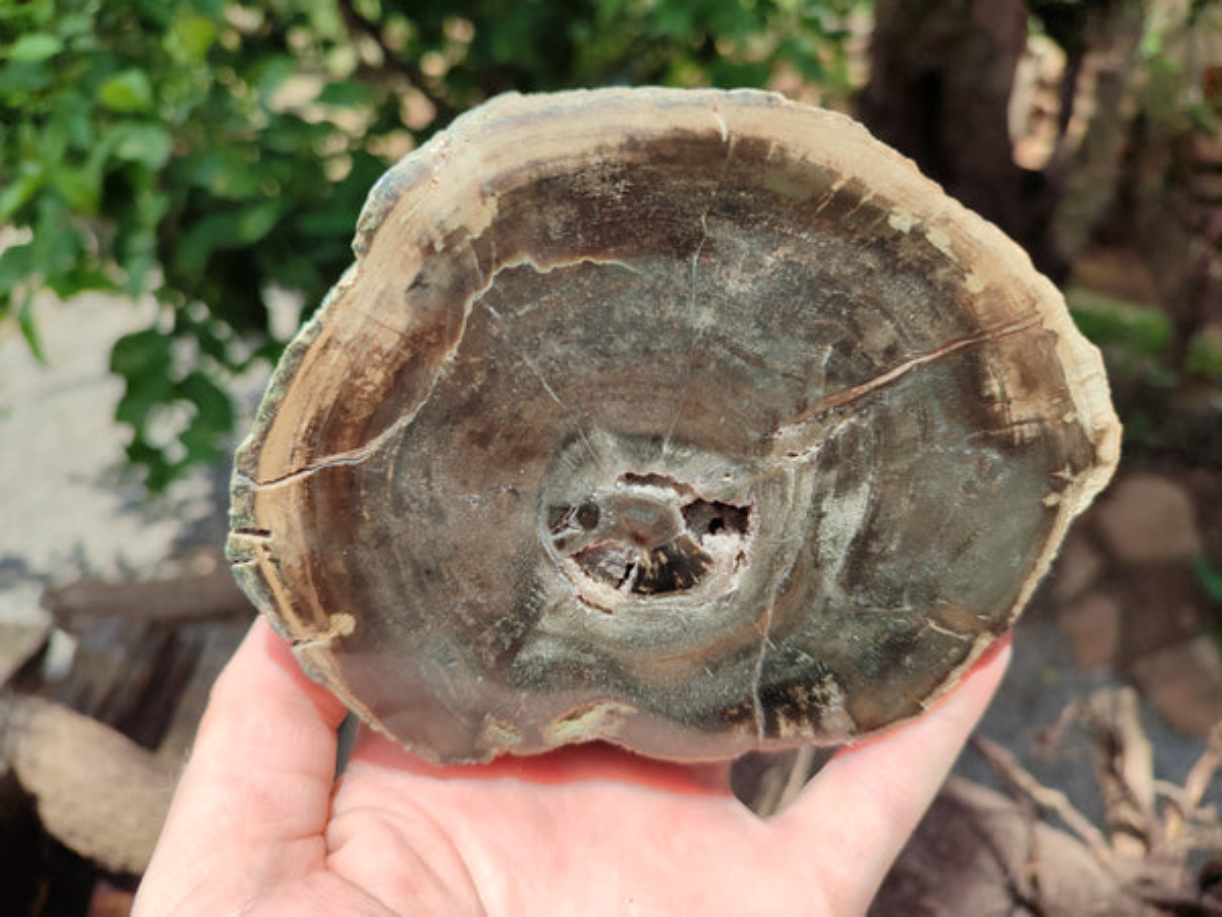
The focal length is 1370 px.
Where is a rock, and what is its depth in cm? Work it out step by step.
Position in the image: (1149, 520)
Edge pixels: (1100, 506), (1200, 538)
Size in the image = √((1200 − 1100)² + (538 − 506)²) = 105 px
Actual size ≈ 14.0 cm
Distance = focal length × actual size / size in the image = 1370 × 14.0 / 105 = 182.7 cm
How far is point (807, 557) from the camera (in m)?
0.939
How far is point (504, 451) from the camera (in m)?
0.907
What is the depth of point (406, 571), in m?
0.918
